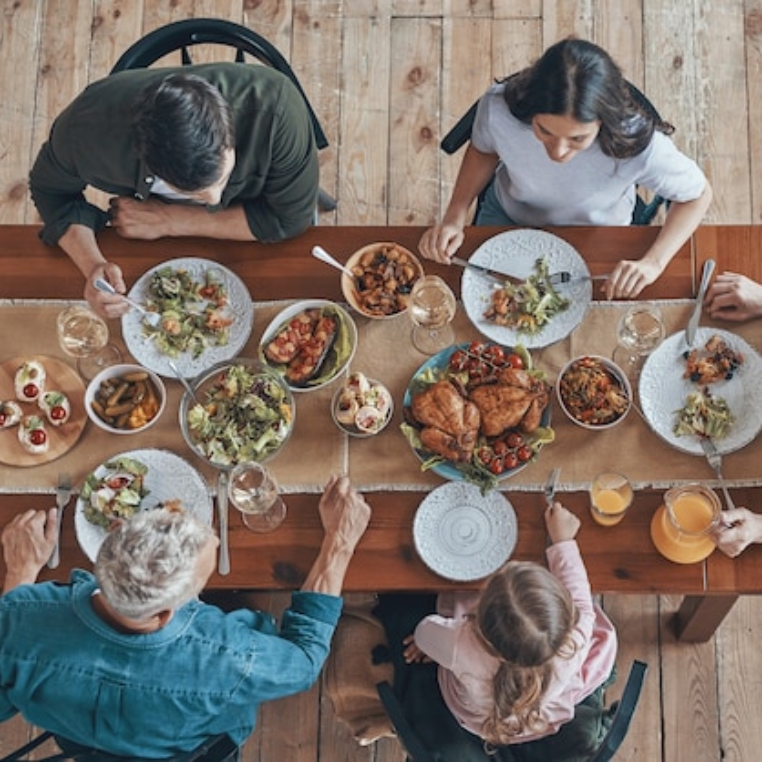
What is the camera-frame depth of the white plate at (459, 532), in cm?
198.1
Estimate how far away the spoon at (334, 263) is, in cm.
210.0
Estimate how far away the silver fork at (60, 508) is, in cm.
197.7
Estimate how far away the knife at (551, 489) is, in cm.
199.0
